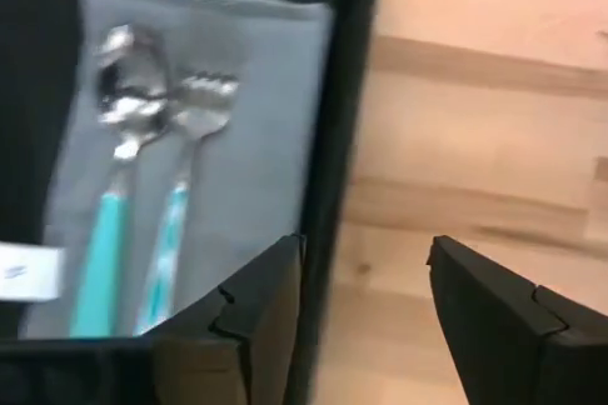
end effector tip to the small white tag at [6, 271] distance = 0.183 m.
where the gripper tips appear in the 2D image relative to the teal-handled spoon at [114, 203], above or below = Below.
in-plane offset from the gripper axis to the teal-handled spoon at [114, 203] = 0.123 m to the left, then 0.023 m down.
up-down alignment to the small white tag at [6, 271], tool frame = 0.046 m down.
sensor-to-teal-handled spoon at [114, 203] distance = 0.207 m.
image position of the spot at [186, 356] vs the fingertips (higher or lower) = Lower.
